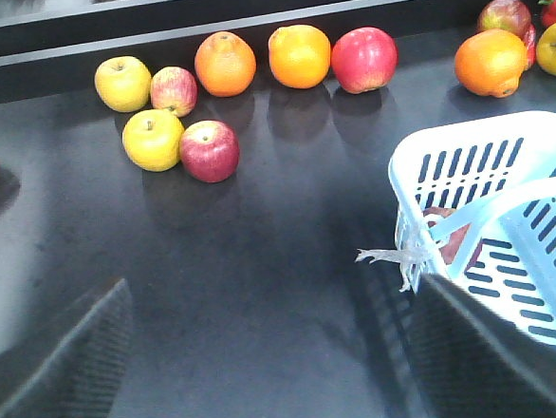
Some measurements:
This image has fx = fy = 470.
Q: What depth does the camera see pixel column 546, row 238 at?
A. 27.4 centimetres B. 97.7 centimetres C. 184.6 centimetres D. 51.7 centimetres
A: D.
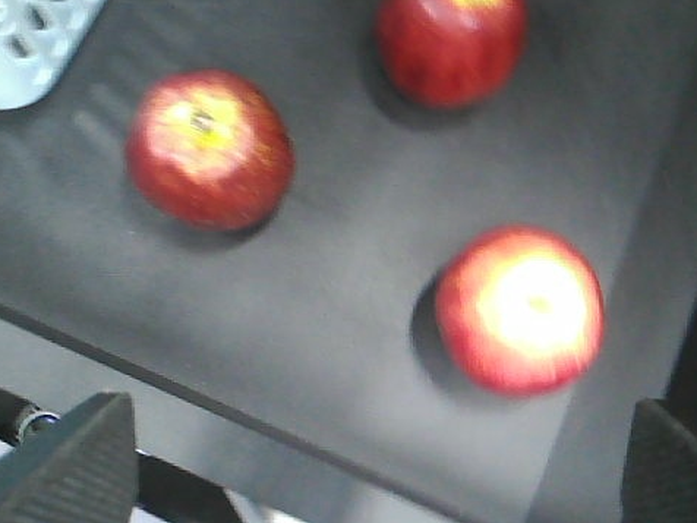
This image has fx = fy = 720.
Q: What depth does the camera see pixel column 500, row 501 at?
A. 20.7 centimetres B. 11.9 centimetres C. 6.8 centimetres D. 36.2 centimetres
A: D.
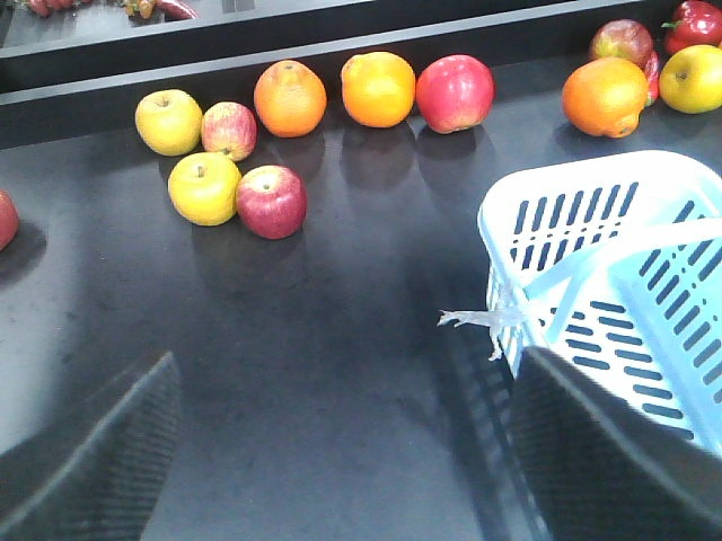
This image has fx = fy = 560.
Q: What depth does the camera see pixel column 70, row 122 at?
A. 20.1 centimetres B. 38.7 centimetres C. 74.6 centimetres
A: C.
